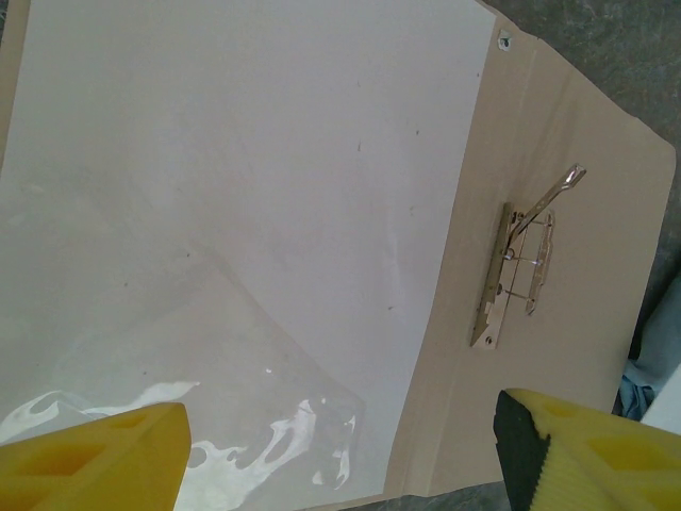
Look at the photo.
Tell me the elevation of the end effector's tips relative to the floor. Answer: I'd estimate 0.111 meters.
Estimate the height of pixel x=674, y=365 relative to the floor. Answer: It's 0.042 meters up.
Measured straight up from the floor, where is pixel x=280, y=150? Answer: Its height is 0.000 meters.
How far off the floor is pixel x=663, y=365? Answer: It's 0.035 meters up.
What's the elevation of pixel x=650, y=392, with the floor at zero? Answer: It's 0.029 meters up.
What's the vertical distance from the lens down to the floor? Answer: It's 0.184 meters up.
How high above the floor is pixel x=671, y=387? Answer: It's 0.044 meters up.
